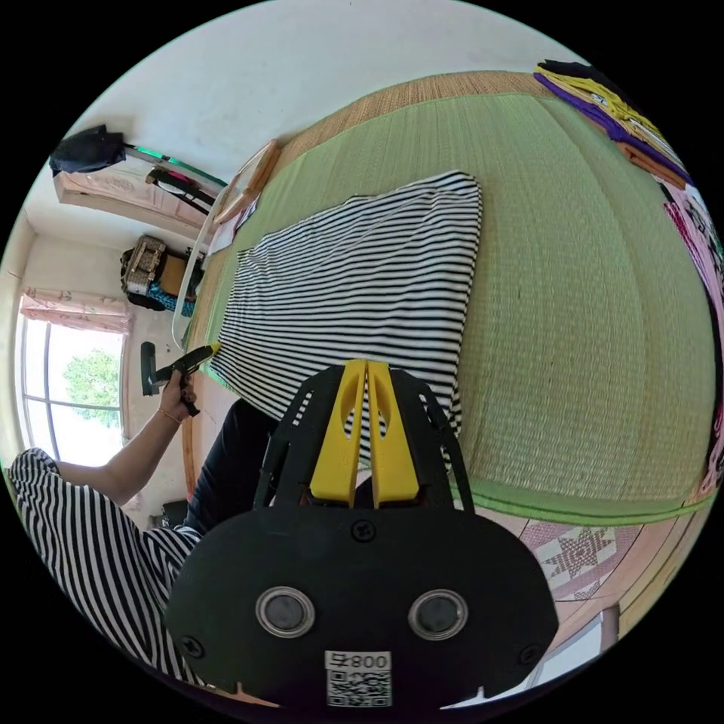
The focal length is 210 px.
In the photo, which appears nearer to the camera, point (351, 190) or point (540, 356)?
point (540, 356)

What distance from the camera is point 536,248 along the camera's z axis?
0.593 ft

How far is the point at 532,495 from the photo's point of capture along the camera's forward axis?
0.159m

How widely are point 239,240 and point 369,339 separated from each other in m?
0.803

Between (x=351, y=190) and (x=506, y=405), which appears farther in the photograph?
(x=351, y=190)

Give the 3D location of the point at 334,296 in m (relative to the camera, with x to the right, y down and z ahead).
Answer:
(-0.053, -0.120, 0.339)

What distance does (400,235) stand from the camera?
0.924 feet

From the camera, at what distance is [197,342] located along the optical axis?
778 mm

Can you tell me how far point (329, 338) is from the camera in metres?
0.330

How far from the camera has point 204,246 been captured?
1.701 m

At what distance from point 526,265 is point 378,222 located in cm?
23.9

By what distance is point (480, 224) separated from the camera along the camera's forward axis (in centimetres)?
21.8

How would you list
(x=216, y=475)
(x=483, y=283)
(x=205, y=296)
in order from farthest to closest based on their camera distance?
(x=205, y=296)
(x=216, y=475)
(x=483, y=283)

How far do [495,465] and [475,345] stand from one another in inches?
5.26

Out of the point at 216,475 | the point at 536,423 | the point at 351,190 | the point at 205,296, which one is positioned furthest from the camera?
the point at 205,296

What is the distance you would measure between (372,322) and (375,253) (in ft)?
0.377

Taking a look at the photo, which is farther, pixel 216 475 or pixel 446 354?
pixel 216 475

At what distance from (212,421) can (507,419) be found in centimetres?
304.1

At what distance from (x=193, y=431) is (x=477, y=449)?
4.092 m

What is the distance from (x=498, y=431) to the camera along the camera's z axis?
193 millimetres

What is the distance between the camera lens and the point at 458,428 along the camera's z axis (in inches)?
8.26

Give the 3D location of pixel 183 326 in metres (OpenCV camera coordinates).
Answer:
(-2.307, -0.521, 2.067)

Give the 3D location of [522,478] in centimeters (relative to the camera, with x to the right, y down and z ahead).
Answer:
(16.6, 11.7, 17.0)
